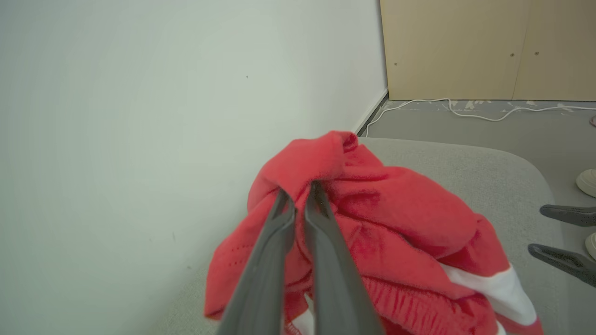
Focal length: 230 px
**Question:** Give the depth of the wooden panel @ (466, 46) relative to the camera. Answer in a sentence.
**Answer:** In camera coordinates, the wooden panel @ (466, 46) has a depth of 96.1 cm.

**Question:** Which one is more in the foreground, point (448, 13) or point (89, 41)? Answer in a sentence.
**Answer:** Weighing point (448, 13) against point (89, 41) for camera distance, the nearer is point (89, 41).

**Question:** Under 10 cm from the camera, point (523, 267)?
**Answer:** no

**Question:** quick check: point (416, 122) or point (44, 211) closer to cam? Answer in a sentence.
**Answer:** From the camera's viewpoint, the closer of point (416, 122) and point (44, 211) is point (44, 211).

**Question:** Which one is closer up, point (60, 280) or point (260, 103)? Answer in a sentence.
**Answer:** Looking at point (60, 280) and point (260, 103), what sits nearer the lens is point (60, 280).

